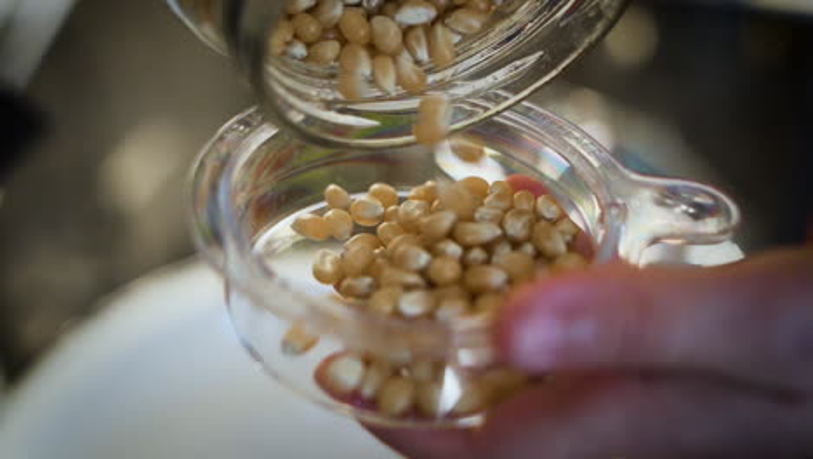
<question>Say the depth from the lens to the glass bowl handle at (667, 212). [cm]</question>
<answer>Somewhere near 24.6cm.</answer>
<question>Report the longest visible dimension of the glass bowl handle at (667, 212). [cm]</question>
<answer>Roughly 2.3cm.</answer>
